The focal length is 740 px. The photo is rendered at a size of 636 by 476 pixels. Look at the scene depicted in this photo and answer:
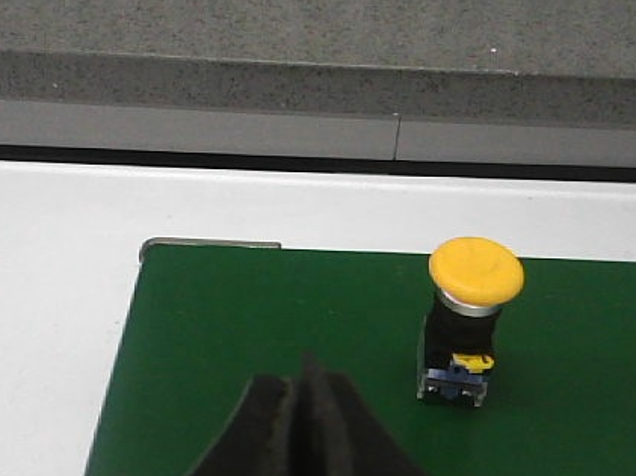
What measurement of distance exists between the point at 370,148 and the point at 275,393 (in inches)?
19.09

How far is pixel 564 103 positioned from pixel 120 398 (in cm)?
38.2

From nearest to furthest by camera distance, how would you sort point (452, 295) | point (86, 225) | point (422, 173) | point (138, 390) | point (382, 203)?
point (452, 295)
point (138, 390)
point (86, 225)
point (382, 203)
point (422, 173)

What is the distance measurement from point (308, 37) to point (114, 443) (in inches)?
13.68

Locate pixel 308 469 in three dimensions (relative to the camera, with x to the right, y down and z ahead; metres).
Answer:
(-0.001, 0.033, 0.107)

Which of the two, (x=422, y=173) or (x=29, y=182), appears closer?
(x=29, y=182)

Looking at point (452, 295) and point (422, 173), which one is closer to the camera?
point (452, 295)

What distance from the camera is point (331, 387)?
0.366 feet

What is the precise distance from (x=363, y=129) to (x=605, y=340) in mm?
261

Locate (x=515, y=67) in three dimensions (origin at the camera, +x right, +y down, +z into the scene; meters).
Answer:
(0.140, -0.121, 0.535)

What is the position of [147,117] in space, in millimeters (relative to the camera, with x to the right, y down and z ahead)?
(-130, -92, 562)

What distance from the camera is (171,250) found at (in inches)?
16.16

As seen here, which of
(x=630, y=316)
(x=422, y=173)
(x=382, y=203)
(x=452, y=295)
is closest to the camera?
(x=452, y=295)

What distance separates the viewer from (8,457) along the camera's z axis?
1.257 feet

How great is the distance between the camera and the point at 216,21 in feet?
1.859

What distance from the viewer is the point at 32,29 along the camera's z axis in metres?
0.544

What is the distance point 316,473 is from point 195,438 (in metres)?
0.234

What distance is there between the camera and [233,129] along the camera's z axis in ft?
1.874

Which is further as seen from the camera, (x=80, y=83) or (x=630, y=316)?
(x=80, y=83)

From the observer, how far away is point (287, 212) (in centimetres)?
55.1

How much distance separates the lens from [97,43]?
1.746ft

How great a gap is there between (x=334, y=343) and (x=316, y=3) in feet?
1.101

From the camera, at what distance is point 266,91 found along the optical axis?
0.542m
